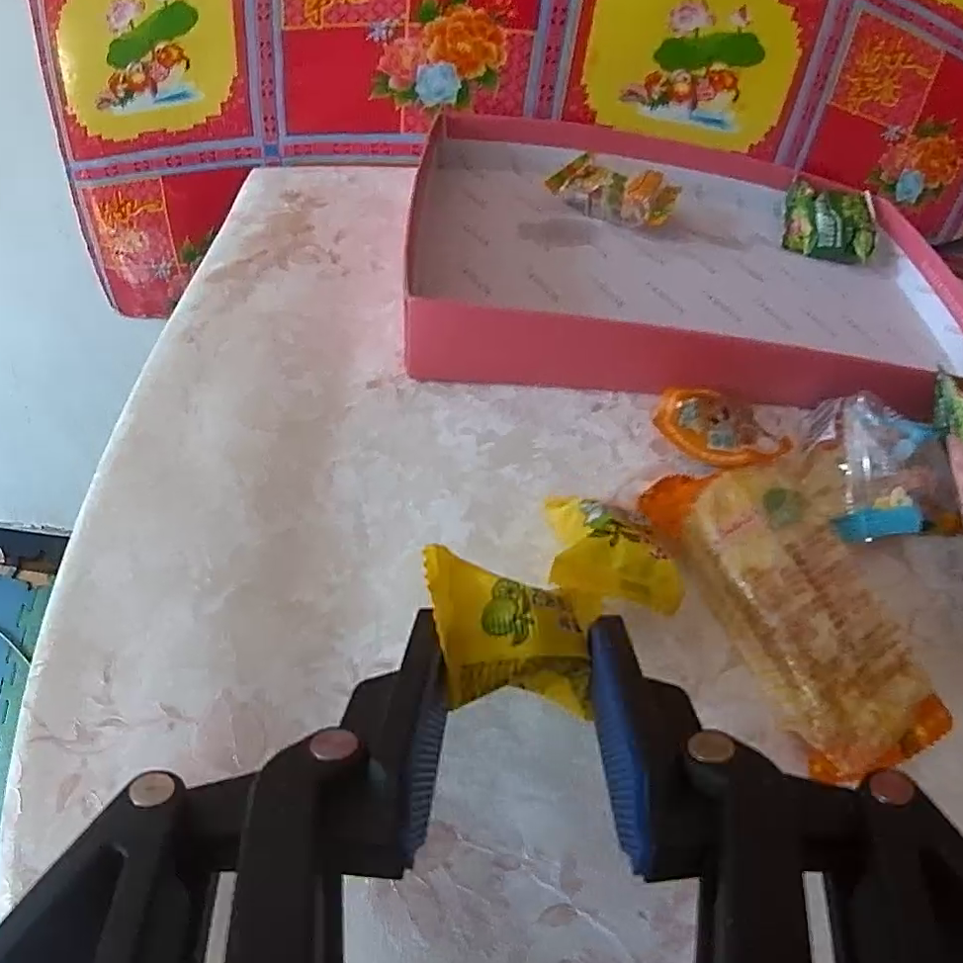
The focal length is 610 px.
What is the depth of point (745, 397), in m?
0.207
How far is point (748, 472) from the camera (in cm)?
16.1
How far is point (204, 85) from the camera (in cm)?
24.4
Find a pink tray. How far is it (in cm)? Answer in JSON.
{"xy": [519, 288], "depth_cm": 23.1}
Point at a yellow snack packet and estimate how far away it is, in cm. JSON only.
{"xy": [502, 631], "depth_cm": 10.9}
